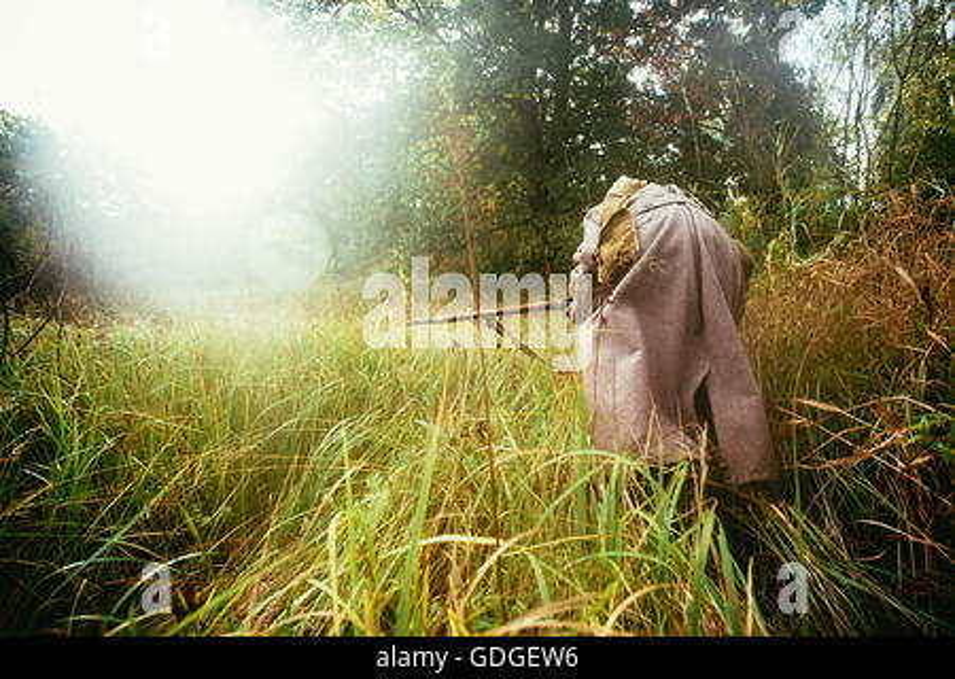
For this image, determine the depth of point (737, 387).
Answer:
About 6 feet
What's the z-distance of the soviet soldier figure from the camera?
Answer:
About 6 feet
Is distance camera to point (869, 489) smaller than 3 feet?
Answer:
No
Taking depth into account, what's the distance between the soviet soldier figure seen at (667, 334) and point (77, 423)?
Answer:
About 8 feet
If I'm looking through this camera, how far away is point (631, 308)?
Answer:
About 6 feet
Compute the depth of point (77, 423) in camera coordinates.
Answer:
About 7 feet
